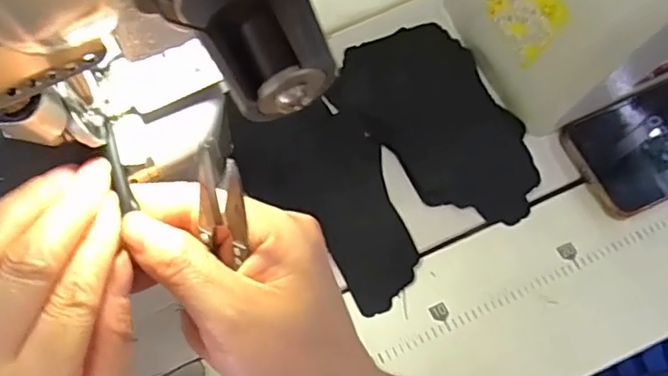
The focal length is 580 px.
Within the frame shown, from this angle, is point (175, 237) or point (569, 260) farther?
point (569, 260)

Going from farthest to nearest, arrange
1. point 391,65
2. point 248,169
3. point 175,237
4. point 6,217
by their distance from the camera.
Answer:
point 391,65, point 248,169, point 175,237, point 6,217

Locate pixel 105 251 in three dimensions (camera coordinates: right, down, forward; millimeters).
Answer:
(-84, 23, 206)

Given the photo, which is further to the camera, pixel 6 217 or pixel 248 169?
pixel 248 169

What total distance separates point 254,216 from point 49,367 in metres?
0.090

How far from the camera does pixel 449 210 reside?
0.427 metres

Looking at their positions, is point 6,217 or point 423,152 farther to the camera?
point 423,152

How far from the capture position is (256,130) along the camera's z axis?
0.409 metres

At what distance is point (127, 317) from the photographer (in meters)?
0.212

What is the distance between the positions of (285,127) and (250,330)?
23.9cm

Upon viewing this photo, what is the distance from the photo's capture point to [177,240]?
0.216 m

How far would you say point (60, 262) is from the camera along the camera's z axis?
0.187m

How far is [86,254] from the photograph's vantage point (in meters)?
0.200

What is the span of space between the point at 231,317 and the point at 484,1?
316mm

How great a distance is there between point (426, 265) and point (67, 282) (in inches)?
10.78

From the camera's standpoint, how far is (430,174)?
43.1 centimetres

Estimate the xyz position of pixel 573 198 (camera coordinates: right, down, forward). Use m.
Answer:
(0.167, 0.009, 0.443)

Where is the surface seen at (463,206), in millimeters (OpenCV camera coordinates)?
(89, 14, 429)

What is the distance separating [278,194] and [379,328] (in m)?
0.114

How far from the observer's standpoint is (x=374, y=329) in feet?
1.296

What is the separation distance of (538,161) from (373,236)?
134 mm

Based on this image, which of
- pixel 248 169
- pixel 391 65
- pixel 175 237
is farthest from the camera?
pixel 391 65

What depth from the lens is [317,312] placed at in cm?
20.9
